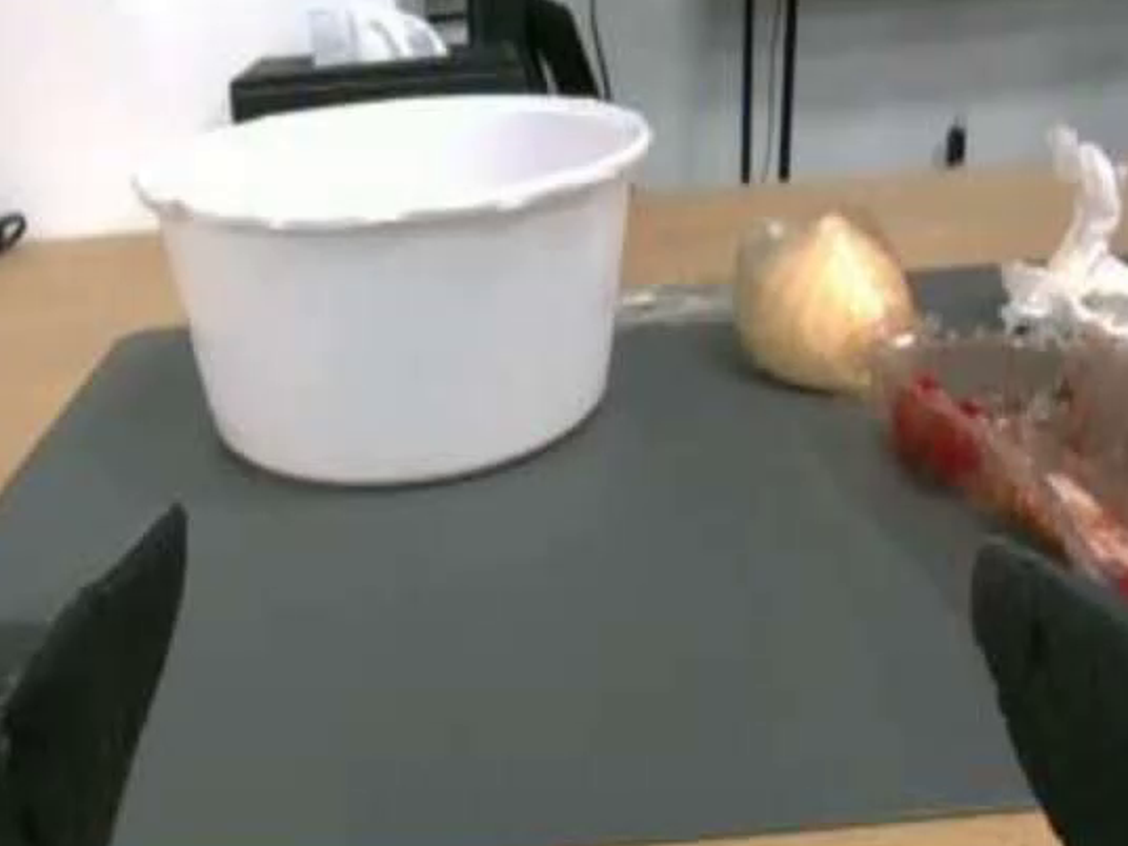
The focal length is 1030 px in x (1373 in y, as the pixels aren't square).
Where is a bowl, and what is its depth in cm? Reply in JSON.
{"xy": [394, 268], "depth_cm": 39.0}
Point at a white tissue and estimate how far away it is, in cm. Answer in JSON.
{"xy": [1089, 289], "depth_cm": 50.3}
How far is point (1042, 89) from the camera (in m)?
2.917
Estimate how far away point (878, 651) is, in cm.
32.7
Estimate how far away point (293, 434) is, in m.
0.426
